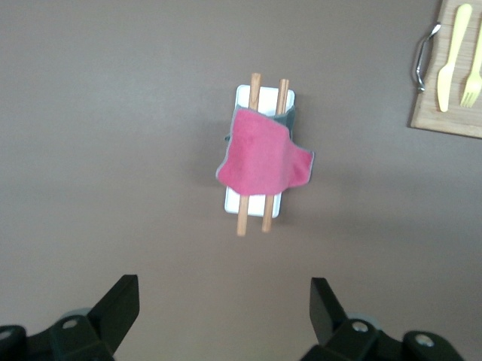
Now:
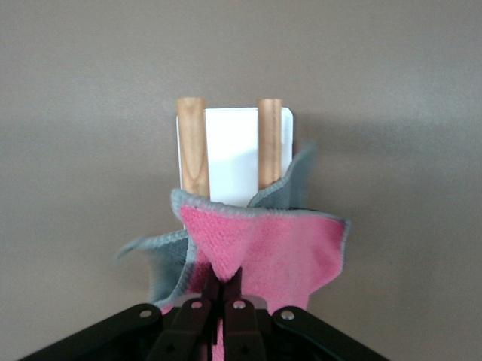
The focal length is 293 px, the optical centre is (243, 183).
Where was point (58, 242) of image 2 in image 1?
[161, 153]
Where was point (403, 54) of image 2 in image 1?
[349, 69]
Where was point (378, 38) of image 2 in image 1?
[337, 60]
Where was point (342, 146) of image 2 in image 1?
[316, 113]
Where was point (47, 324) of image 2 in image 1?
[147, 201]
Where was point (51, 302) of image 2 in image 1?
[152, 188]
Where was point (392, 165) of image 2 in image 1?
[342, 125]
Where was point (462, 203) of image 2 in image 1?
[377, 149]
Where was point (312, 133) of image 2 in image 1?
[301, 105]
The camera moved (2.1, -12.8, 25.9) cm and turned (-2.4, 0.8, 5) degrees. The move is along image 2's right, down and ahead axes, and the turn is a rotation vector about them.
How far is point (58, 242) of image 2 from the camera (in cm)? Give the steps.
Match in image 1: (161, 153)
Lens distortion: small
Corrected for the turn = (161, 153) rotated by (2.4, -0.8, -5) degrees = (153, 148)
Shift in x = 153 − 58 = 95 px
Pixels from centre = 153 − 243 = -90 px
Depth = (focal length × move right − pixels from centre × move ahead) ÷ shift = (293 × 2.1 − (-90) × 25.9) ÷ 95 = (615.3 − (-2331)) ÷ 95 = 2946.3 ÷ 95 = 31.0 cm
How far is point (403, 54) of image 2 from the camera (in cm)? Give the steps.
Match in image 1: (349, 69)
Lens distortion: small
Corrected for the turn = (349, 69) rotated by (2.4, -0.8, -5) degrees = (335, 46)
Shift in x = 335 − 403 = -68 px
Pixels from centre = 335 − 243 = 92 px
Depth = (focal length × move right − pixels from centre × move ahead) ÷ shift = (293 × 2.1 − 92 × 25.9) ÷ (-68) = (615.3 − 2382.8) ÷ (-68) = -1767.5 ÷ (-68) = 26.0 cm
